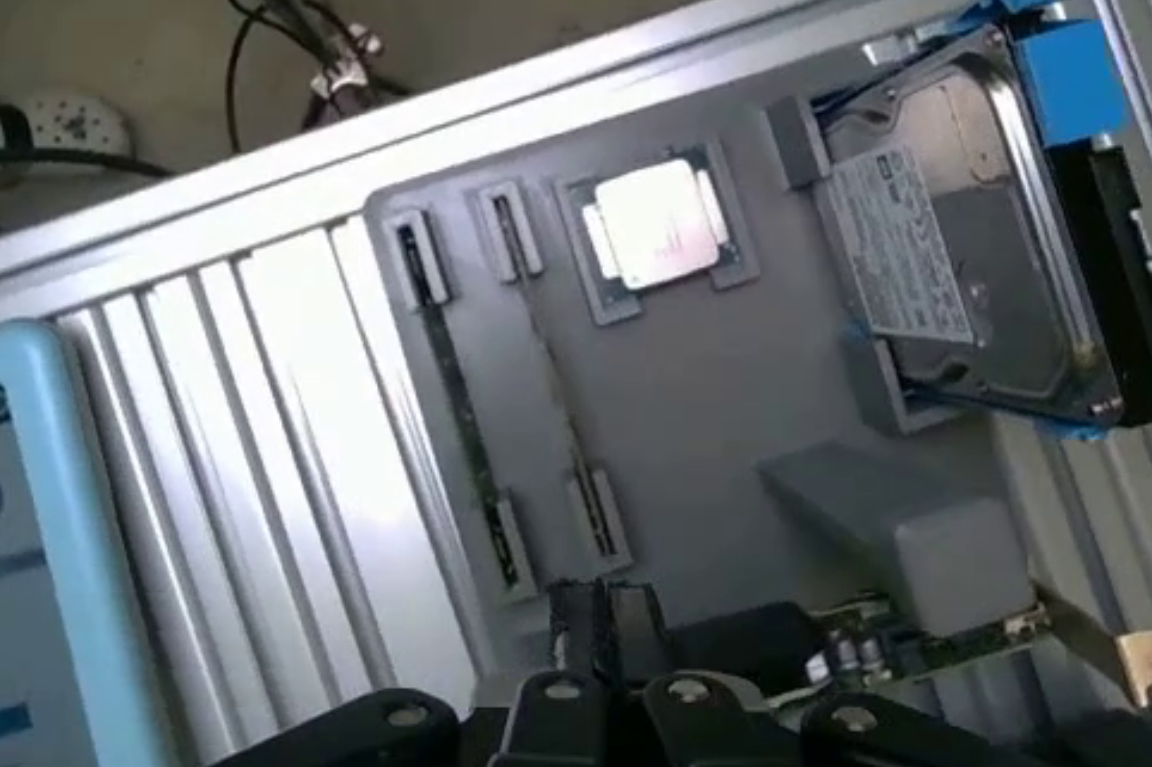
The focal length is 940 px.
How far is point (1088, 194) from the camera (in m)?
0.217
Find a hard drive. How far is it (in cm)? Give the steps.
Location: (952, 218)
Opposite edges: (928, 54), (1049, 416)
Span in pixels = √((1049 − 928)² + (416 − 54)²) = 382 px
Real span ≈ 10.1 cm
Distance from the camera = focal length × real span / span in pixels = 940 × 10.1 / 382 = 24.9 cm
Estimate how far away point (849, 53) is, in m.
0.373
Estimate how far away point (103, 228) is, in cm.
36.8
